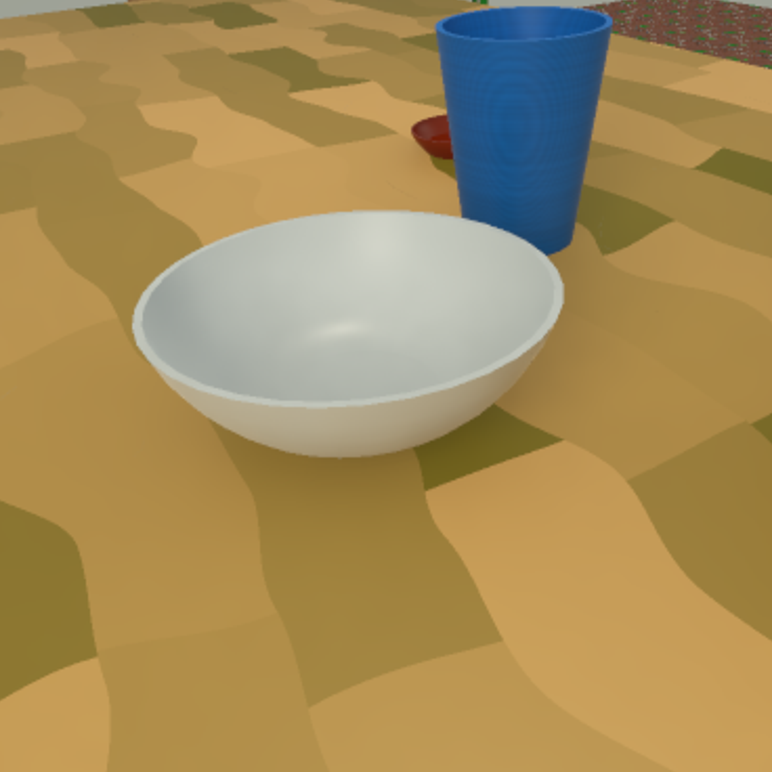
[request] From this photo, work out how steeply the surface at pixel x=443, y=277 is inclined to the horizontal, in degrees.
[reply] 54
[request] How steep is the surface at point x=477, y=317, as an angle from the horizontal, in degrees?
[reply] 47
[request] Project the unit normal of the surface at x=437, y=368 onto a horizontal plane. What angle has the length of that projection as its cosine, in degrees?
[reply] 85
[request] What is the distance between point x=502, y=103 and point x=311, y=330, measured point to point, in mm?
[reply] 128
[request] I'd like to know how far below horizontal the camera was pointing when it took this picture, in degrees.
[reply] 32
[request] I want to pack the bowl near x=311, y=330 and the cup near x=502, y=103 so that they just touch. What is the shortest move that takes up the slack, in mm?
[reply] 57
